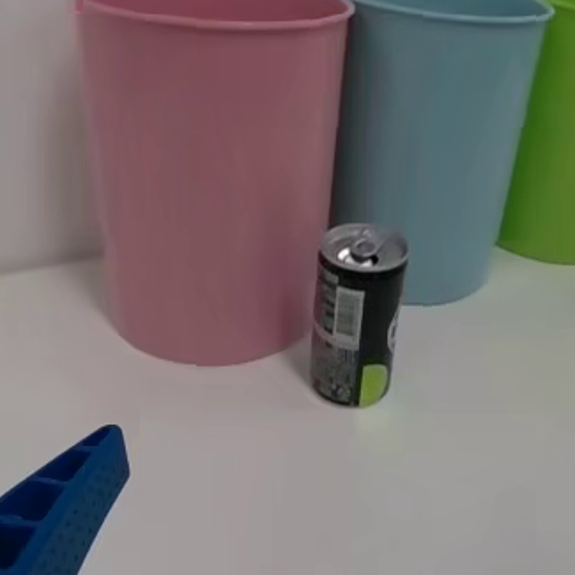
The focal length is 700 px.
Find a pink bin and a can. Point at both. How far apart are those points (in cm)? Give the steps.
Pink bin: pixel (213, 137), depth: about 38.0 cm
Can: pixel (360, 282), depth: about 39.0 cm
Gap in the image plane: about 11.3 cm
Depth gap = 39.0 - 38.0 = 1.0 cm
Distance = sqrt(gap in the image plane^2 + depth gap^2) = sqrt(11.3^2 + 1.0^2) = 11.3 cm
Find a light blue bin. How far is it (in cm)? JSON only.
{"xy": [434, 101], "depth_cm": 46.3}
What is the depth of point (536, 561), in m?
0.339
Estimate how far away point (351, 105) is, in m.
0.484
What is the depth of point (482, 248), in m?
0.550
